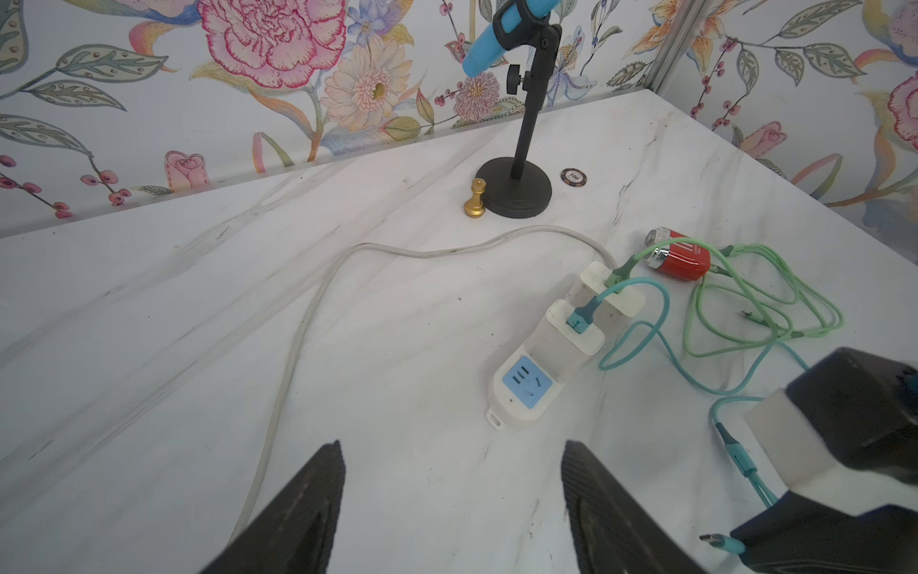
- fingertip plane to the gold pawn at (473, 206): 35.8 cm
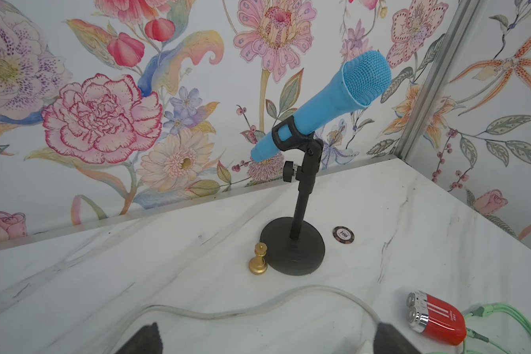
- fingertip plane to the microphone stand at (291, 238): 29.7 cm
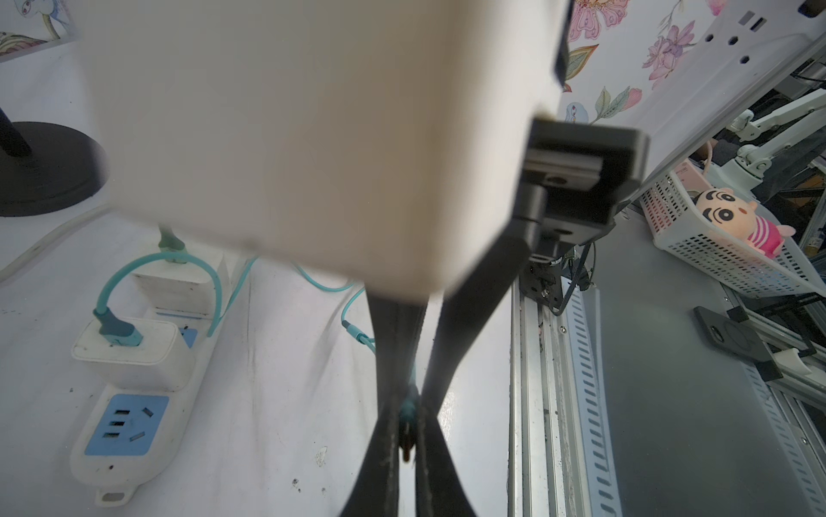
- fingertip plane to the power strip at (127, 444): 5.4 cm
